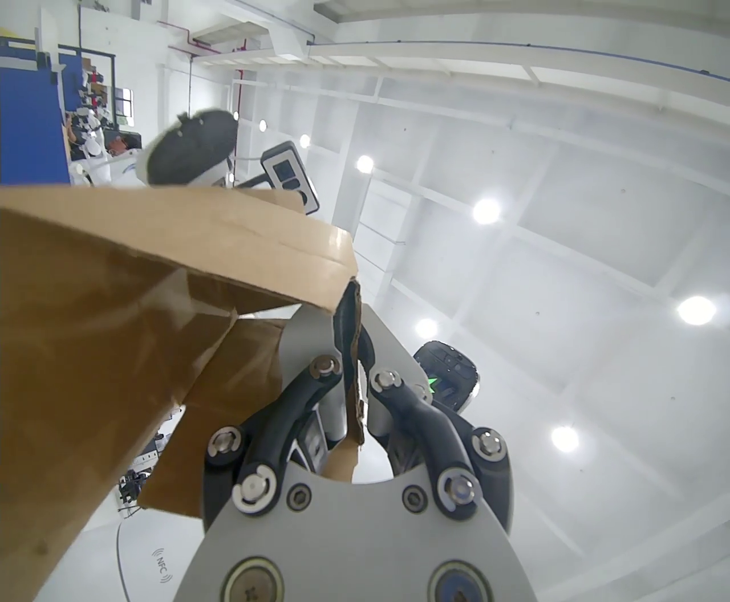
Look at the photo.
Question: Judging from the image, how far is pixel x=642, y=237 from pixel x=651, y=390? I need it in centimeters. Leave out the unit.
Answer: 329.4

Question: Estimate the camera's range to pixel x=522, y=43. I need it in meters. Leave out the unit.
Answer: 4.688

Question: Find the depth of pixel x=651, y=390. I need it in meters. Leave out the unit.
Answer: 5.405

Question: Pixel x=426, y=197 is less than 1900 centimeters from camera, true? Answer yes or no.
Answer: yes

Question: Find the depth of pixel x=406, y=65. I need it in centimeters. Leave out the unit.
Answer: 617.7

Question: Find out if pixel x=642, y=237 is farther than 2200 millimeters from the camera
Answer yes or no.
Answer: yes

